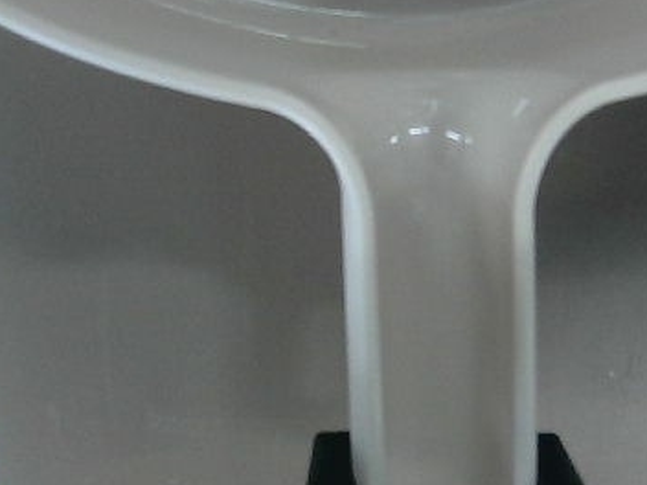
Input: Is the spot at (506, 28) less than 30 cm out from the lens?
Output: Yes.
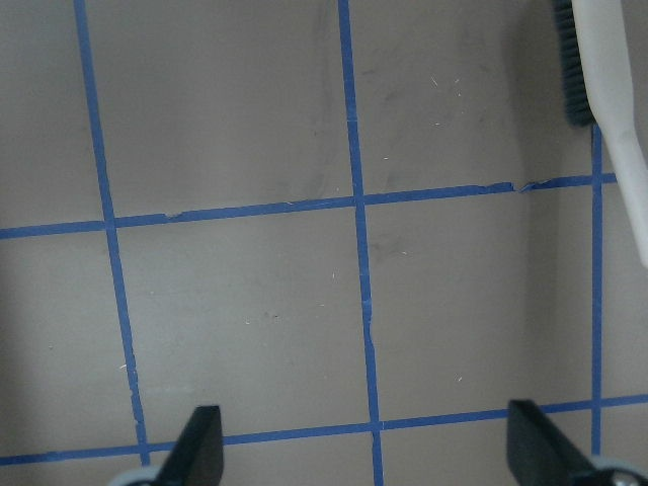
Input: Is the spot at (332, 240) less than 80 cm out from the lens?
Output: Yes.
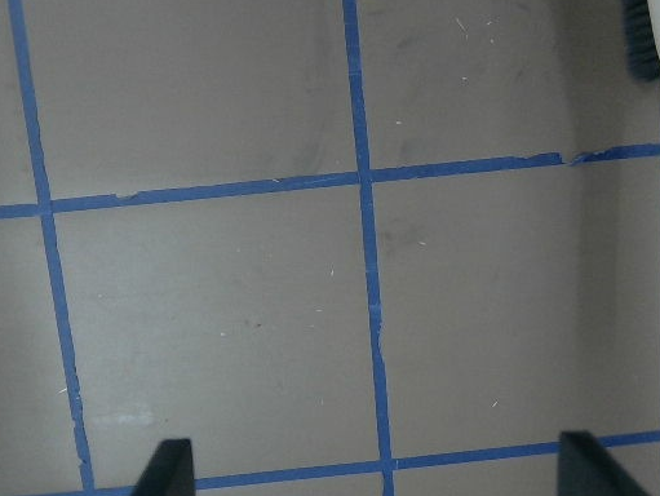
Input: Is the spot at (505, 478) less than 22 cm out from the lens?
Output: No.
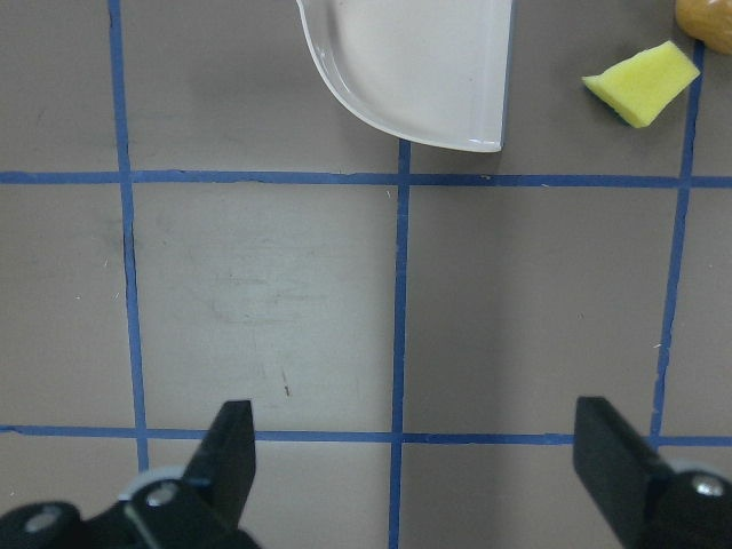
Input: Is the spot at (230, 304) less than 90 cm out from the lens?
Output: Yes.
